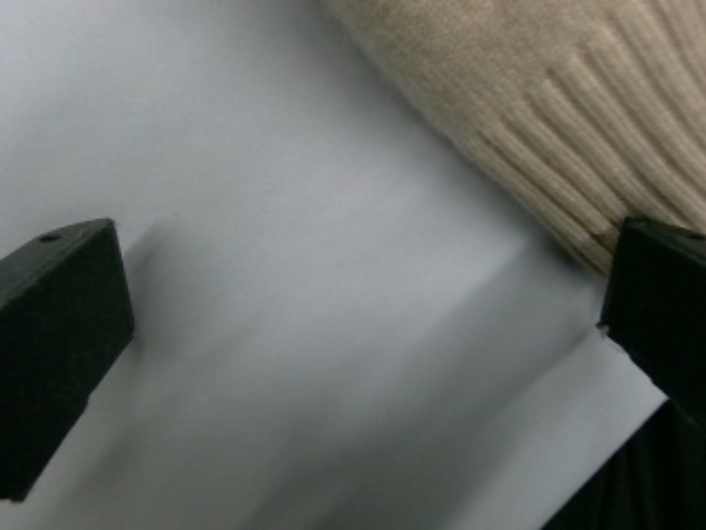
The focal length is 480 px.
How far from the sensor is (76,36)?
0.088 metres

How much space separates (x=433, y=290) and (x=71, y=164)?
0.076 metres

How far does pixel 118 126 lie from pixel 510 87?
2.81 inches

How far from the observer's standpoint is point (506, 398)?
0.105m

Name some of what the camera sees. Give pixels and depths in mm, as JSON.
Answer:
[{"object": "ribbed hem", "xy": [651, 113], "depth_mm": 79}]

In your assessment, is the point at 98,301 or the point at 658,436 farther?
the point at 658,436

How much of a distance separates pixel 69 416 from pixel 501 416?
8.4 cm

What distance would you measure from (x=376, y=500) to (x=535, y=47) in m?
0.094

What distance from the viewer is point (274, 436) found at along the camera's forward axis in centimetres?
10.2

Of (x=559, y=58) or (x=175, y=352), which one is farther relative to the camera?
(x=175, y=352)

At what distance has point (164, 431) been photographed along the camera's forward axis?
0.326ft

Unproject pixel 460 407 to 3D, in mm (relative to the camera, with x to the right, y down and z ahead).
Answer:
(23, 31, 105)

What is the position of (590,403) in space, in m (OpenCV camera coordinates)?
(0.053, 0.031, 0.107)

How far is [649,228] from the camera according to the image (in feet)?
0.250

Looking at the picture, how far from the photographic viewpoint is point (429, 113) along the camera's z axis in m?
0.084

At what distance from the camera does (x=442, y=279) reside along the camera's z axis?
10.1 cm

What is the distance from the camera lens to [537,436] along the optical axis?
0.107 meters
